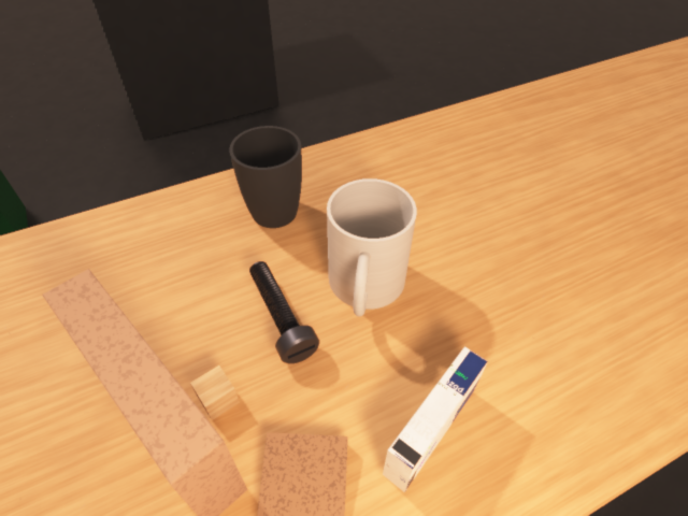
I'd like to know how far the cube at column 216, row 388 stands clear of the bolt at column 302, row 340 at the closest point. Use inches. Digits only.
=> 1.8
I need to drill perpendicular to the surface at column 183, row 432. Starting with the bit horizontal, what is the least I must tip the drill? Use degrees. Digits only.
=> 90
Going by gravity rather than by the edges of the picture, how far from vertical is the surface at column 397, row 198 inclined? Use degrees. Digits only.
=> 0
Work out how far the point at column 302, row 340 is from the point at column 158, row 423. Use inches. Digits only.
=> 5.7
